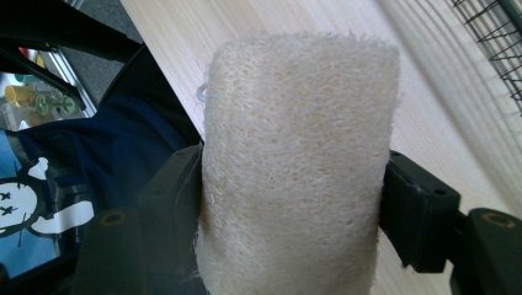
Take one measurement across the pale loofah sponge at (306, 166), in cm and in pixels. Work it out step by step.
Real size ≈ 5.2 cm
Edges: (203, 160), (383, 171)
Apparent size = √((383 − 203)² + (171 − 160)²) = 180 px
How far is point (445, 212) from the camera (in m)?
0.066
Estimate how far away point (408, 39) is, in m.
0.183
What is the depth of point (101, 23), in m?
0.428
